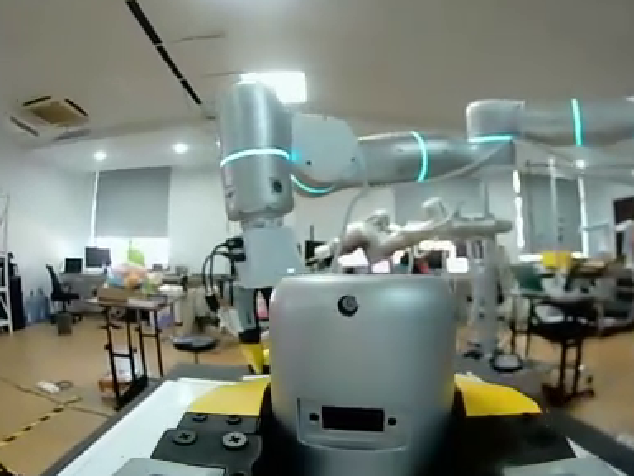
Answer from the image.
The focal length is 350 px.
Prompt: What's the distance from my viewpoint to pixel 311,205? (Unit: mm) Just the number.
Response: 4833

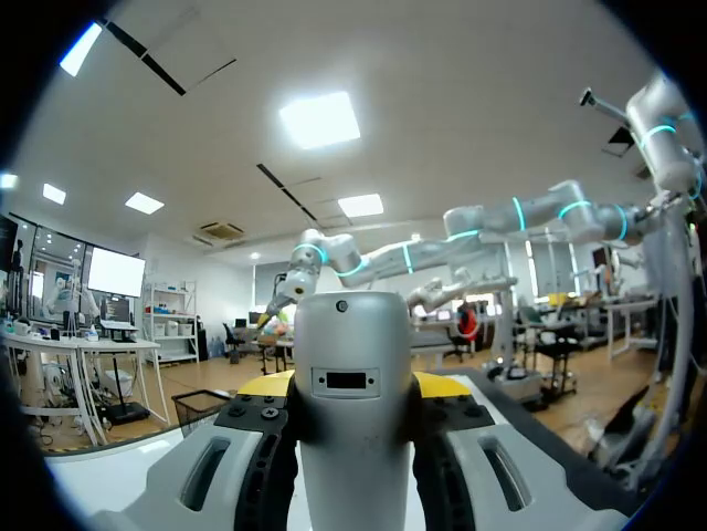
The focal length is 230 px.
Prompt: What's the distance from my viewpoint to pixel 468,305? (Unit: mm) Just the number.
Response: 4289

